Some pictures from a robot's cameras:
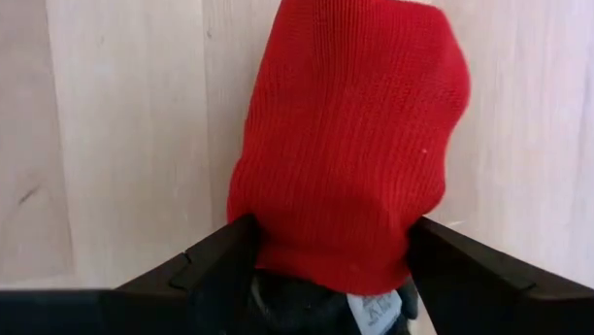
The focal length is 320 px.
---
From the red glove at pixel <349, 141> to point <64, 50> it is 9 centimeters.
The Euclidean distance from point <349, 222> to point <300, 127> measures 3 centimeters.
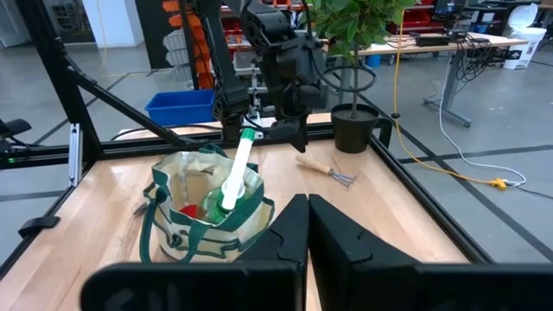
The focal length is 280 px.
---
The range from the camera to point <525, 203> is 178 centimeters.
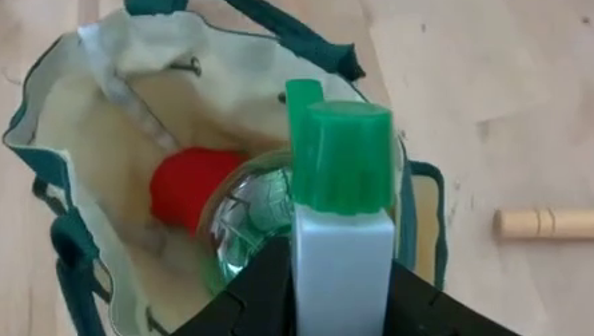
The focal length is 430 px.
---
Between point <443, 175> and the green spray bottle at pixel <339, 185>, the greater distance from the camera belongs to point <443, 175>.
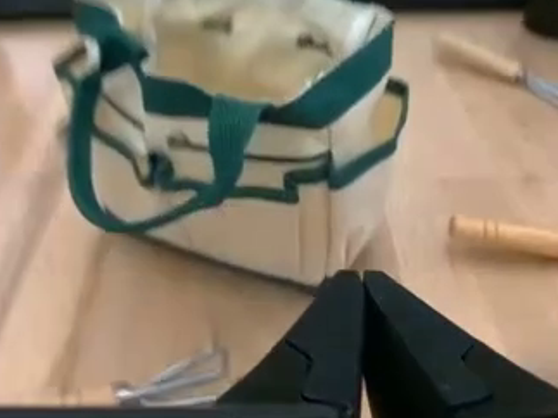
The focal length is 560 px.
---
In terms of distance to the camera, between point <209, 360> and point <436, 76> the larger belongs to point <436, 76>.
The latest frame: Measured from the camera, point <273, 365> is 7 centimeters away.
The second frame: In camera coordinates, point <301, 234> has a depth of 7 centimeters.
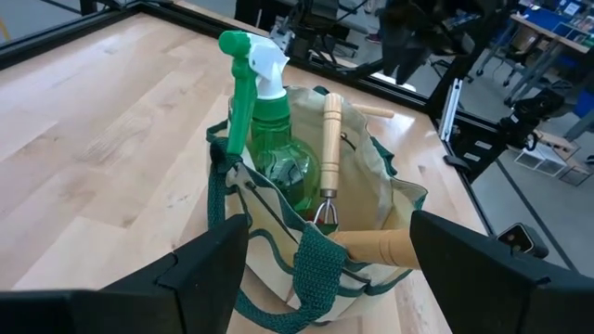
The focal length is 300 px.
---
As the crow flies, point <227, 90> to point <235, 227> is 48 centimeters.
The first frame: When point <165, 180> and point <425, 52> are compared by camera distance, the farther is point <165, 180>.
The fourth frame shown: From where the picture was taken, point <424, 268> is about 35 centimeters away.
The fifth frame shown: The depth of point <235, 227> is 9 centimeters.
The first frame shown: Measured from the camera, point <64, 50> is 9 centimeters away.
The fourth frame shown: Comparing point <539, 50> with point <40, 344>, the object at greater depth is point <539, 50>.
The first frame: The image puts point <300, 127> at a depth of 9 centimeters.
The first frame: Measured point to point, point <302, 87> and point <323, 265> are 5 centimeters apart.
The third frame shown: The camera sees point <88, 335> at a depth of 17 centimeters.
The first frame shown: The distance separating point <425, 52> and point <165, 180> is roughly 9 centimeters.
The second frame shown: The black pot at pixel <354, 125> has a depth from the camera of 67 centimeters.
